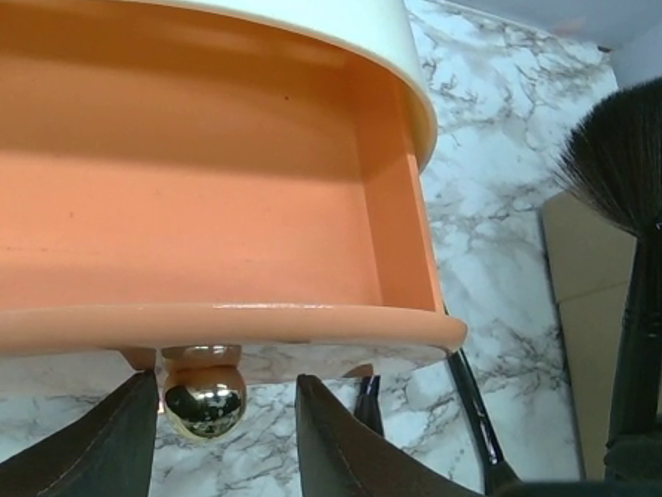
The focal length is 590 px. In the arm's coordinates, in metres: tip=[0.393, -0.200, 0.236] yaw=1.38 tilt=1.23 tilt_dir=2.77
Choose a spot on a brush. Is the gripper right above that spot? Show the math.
Brush: at (641, 161)
Going straight down, the gripper lands at: (219, 390)
Gap right in the image ≈ 0.114 m
Gap up in the image ≈ 0.070 m
Image right, in the arm's axes = (cos(yaw), sin(yaw)) = (cos(1.38), sin(1.38)) = (0.190, 0.982)
Image up, in the arm's axes = (-sin(yaw), cos(yaw)) = (-0.982, 0.190)
Move = gap right × image right + gap up × image up = 0.114 × (0.190, 0.982) + 0.070 × (-0.982, 0.190) = (-0.047, 0.125) m
Target = tip + move = (0.393, -0.200) + (-0.047, 0.125) = (0.346, -0.075) m
Distance to move = √((-0.047)² + 0.125²) = 0.134 m
Lined up (within 0.02 m)? 0.134 ≥ 0.02, so no
